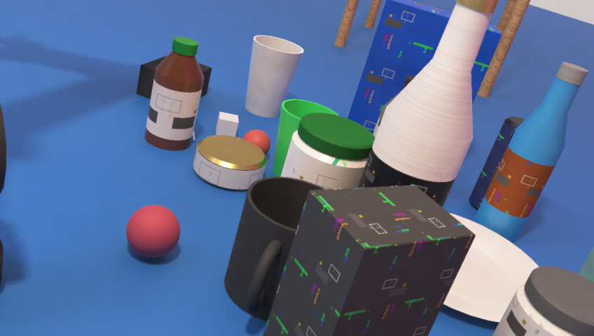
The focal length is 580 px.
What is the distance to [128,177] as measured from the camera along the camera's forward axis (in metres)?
0.641

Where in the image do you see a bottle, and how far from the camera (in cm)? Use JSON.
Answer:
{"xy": [530, 158], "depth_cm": 69.4}

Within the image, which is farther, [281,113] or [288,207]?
[281,113]

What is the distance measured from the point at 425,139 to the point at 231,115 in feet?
1.343

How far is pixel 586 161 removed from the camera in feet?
3.811

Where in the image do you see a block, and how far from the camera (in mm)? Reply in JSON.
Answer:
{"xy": [227, 124], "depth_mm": 791}

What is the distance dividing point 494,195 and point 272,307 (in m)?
0.420

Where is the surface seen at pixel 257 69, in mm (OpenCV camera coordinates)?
(-60, -149, 876)

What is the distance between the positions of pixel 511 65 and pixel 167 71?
4.956 feet

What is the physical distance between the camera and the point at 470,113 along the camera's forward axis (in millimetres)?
464

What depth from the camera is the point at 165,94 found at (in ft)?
2.268

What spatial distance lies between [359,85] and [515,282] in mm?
352

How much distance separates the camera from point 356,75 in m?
1.279

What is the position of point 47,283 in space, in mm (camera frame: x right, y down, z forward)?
(-200, 93, 464)

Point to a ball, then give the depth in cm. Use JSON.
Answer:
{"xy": [153, 231], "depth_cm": 50.0}

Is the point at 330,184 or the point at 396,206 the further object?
the point at 330,184

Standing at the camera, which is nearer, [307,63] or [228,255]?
[228,255]

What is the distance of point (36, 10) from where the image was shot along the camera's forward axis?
1.080 m

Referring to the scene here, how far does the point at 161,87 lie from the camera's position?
691mm

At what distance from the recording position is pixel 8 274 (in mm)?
461
